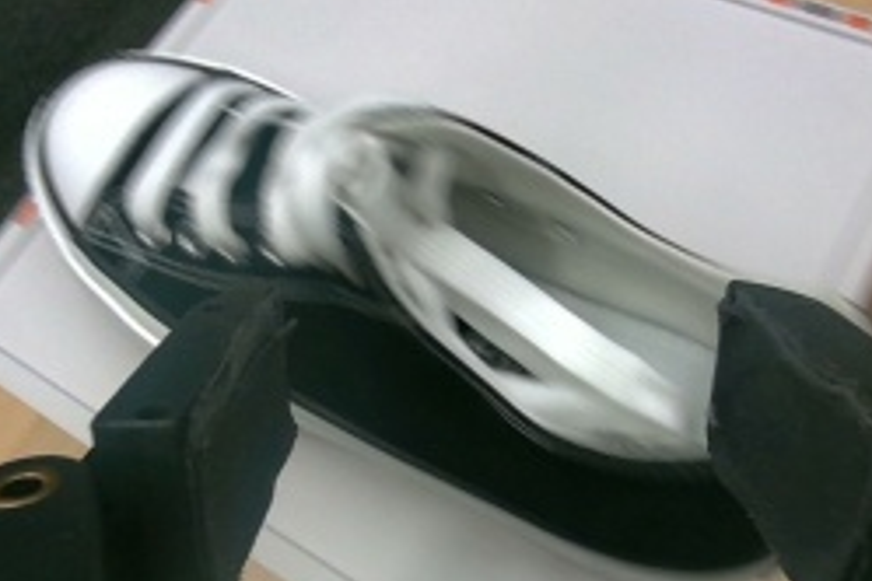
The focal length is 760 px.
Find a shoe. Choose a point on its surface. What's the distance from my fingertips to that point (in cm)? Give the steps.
Where the fingertips would meet: at (485, 324), depth ~ 10.8 cm
Shoe: at (439, 250), depth ~ 17.2 cm
Ahead = object depth - fingertip depth = 17.2 - 10.8 = 6.4 cm
Right of the fingertips ~ -0.8 cm
Down from the fingertips ~ -2.0 cm
Total distance = sqrt(ahead**2 + right**2 + down**2) = sqrt(6.4**2 + (-0.8)**2 + (-2.0)**2) = 6.8 cm
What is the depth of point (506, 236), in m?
0.187
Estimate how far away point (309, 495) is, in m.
0.217
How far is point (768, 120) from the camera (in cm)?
23.8
